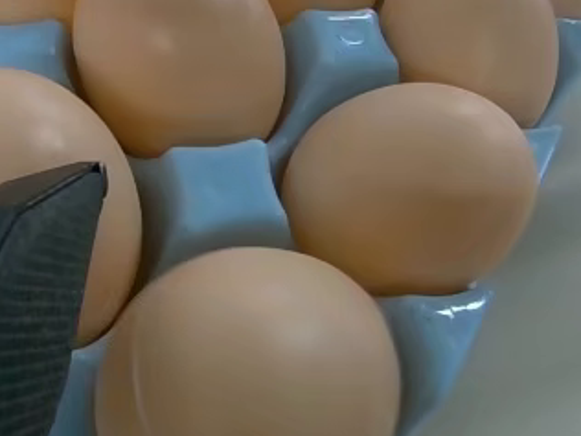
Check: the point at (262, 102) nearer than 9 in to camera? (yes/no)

Yes

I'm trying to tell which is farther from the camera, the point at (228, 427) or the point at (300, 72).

The point at (300, 72)

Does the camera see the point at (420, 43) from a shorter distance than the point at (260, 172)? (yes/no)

No

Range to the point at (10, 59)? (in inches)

5.0 in

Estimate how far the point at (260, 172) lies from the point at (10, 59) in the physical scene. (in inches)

1.9 in

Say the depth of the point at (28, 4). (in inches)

5.5 in

